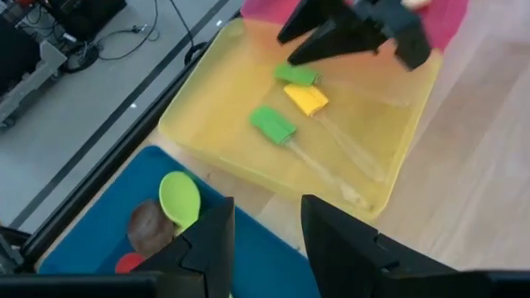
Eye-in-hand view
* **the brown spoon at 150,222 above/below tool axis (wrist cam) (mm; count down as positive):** +140
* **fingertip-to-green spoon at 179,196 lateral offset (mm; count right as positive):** -74
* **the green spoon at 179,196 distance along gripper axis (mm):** 203
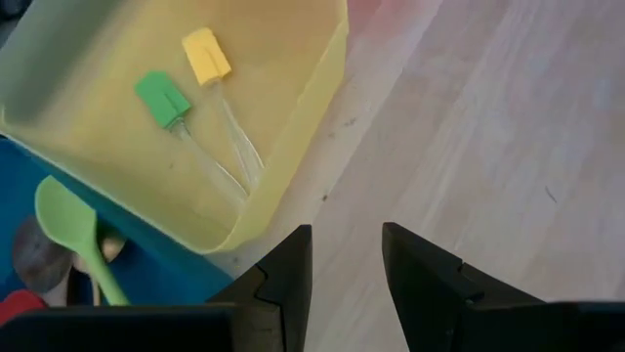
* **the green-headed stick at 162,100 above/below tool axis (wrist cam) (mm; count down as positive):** -25
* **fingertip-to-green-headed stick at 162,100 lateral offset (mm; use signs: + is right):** -148
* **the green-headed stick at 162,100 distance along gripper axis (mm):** 193
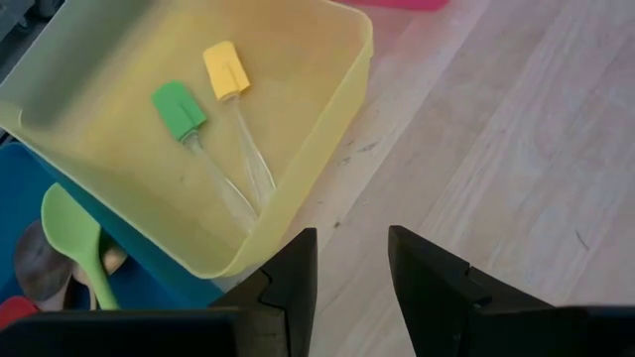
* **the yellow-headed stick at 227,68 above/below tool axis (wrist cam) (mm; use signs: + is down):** -53
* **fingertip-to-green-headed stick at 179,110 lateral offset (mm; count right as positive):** -135
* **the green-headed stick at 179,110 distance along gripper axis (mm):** 190
